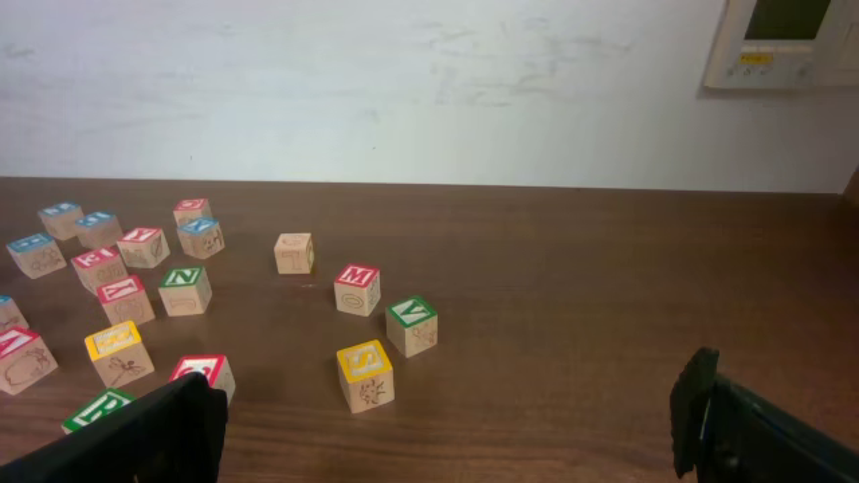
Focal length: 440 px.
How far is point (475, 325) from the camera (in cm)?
36.7
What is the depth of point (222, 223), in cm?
51.8
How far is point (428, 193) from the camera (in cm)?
59.8
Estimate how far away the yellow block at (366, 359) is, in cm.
28.7
